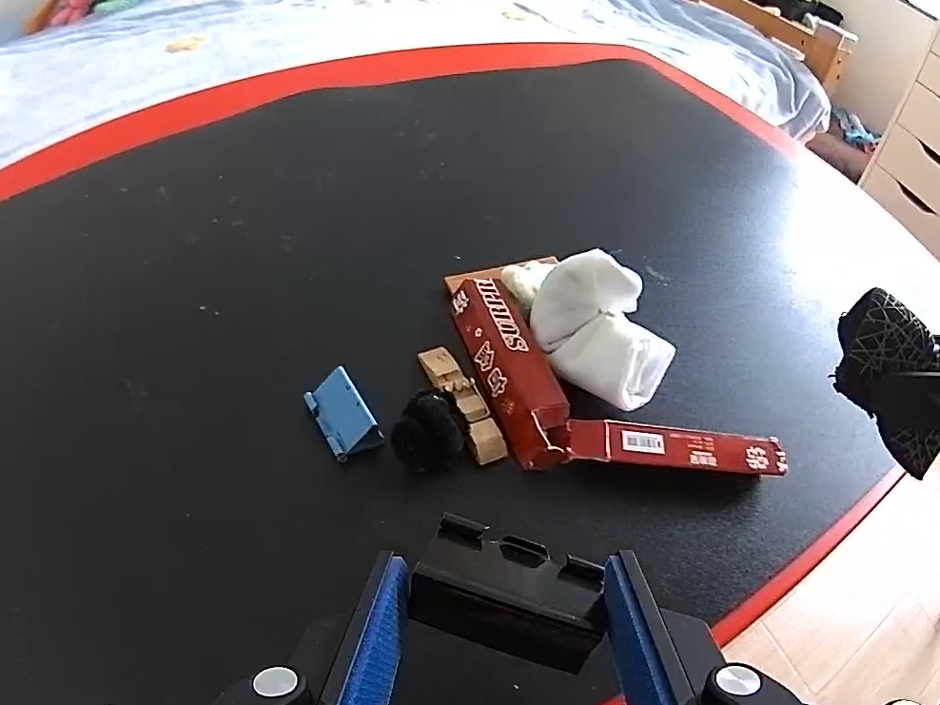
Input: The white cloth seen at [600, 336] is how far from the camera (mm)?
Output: ~227 mm.
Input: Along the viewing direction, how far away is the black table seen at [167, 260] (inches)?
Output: ~10 in.
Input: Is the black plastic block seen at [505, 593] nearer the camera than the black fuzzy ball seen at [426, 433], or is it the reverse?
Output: The black plastic block.
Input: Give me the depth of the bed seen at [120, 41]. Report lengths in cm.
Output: ~64 cm.
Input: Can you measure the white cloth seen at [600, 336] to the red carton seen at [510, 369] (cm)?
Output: ~4 cm.
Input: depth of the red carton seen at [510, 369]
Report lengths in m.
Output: ~0.23 m.
